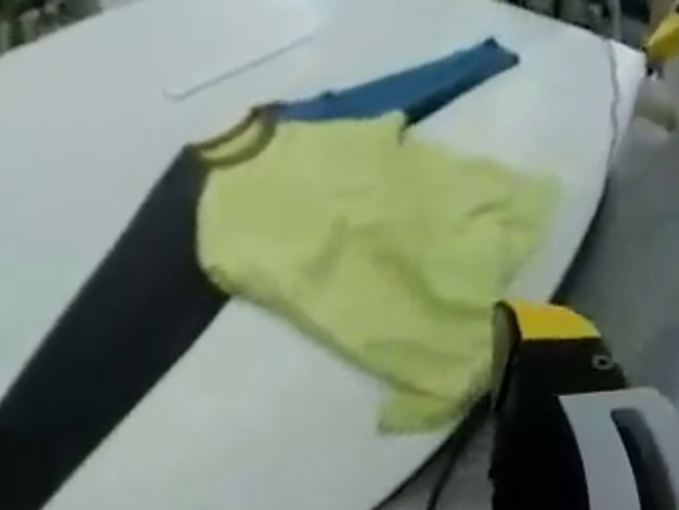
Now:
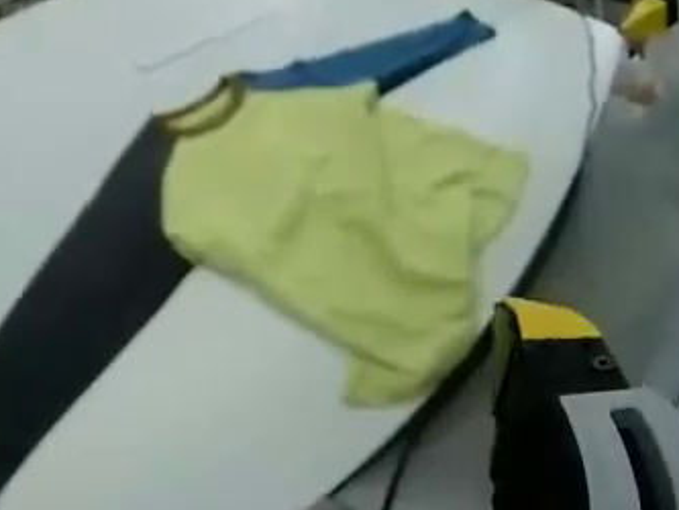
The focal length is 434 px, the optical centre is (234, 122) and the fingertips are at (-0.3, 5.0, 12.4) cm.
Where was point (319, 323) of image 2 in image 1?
[354, 352]
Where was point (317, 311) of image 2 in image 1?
[353, 341]
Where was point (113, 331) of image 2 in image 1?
[151, 360]
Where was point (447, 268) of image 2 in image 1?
[478, 296]
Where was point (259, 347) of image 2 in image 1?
[295, 377]
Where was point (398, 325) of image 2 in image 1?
[432, 352]
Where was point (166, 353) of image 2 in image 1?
[203, 383]
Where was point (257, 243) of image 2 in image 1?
[293, 275]
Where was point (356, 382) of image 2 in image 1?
[390, 409]
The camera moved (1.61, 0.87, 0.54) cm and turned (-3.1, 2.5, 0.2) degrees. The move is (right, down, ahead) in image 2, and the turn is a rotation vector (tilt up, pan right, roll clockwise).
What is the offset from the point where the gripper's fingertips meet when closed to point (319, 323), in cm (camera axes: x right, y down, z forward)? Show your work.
In image 1: (354, 352)
Lens distortion: too large to triangulate
Depth: about 29.9 cm
Right of the camera: about 6.4 cm
Down from the camera: about 15.2 cm
Offset = (right, down, depth) - fingertips = (6.4, 15.2, 29.9) - (-0.3, 5.0, 12.4) = (6.7, 10.2, 17.5) cm
Between the fingers? no
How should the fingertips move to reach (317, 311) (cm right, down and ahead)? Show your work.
In image 1: (353, 341)
Lens distortion: too large to triangulate
Depth: about 30.7 cm
Right of the camera: about 6.3 cm
Down from the camera: about 14.5 cm
Offset = (right, down, depth) - fingertips = (6.3, 14.5, 30.7) - (-0.3, 5.0, 12.4) = (6.6, 9.5, 18.3) cm
Between the fingers? no
